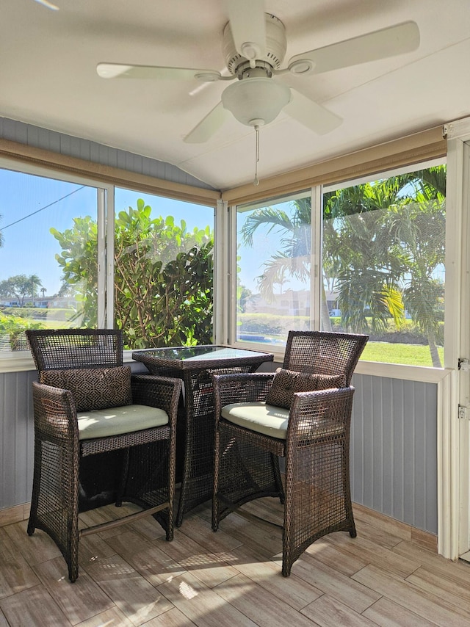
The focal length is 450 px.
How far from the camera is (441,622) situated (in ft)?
5.89

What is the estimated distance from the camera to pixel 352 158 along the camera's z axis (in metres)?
2.75

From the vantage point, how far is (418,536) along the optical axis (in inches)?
95.3

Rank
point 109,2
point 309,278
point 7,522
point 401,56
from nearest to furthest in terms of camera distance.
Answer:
point 109,2, point 401,56, point 7,522, point 309,278

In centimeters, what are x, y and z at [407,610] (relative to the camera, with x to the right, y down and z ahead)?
(72, 124, 187)

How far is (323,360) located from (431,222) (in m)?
0.98

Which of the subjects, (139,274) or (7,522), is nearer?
(7,522)

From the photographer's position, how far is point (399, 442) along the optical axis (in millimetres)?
2525

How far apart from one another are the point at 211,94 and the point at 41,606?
8.01 feet

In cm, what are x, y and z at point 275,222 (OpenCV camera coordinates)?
(31, -69, 340)

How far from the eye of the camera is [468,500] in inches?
91.0

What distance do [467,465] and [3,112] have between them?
314cm

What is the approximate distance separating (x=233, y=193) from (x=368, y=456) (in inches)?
85.7

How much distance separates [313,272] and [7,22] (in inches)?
84.3

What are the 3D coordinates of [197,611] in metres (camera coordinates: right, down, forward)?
(-0.16, 1.23, 1.85)

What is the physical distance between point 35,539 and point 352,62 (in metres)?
2.67

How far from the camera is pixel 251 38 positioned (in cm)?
149

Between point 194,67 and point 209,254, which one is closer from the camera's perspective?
point 194,67

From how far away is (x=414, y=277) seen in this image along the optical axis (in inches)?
100

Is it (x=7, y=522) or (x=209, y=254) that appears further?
(x=209, y=254)

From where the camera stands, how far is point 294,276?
3238 mm

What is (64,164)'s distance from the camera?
276 cm

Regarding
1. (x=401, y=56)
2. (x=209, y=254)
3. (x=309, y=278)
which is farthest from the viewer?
(x=209, y=254)
